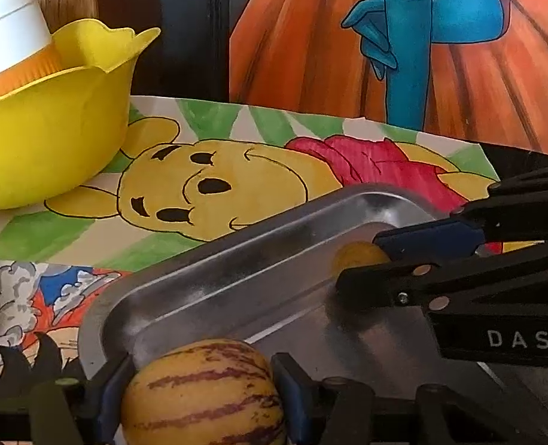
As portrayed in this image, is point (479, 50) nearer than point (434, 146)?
No

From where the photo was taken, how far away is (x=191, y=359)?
0.121 m

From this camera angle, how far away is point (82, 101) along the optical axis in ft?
0.766

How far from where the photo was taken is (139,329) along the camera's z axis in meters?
0.192

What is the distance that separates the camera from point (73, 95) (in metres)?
0.223

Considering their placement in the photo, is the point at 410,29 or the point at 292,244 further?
the point at 410,29

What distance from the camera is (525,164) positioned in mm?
704

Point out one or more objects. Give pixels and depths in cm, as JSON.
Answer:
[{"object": "steel tray", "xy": [257, 271], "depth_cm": 22.5}, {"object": "yellow bowl", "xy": [17, 138], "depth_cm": 21.8}, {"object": "striped yellow-purple melon", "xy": [205, 410], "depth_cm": 10.9}]

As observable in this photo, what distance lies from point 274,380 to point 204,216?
171mm

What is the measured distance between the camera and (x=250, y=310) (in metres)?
0.207

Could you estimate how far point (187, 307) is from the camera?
0.206m

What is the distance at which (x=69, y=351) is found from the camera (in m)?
0.184

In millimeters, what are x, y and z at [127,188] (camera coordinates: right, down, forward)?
(-106, -26, 310)

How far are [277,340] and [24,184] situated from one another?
18.3cm

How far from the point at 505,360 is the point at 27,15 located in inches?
11.77

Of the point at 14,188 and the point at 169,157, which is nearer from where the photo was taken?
the point at 14,188

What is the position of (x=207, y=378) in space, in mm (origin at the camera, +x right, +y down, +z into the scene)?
(-17, 43, 115)

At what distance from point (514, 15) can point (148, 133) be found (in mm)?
574
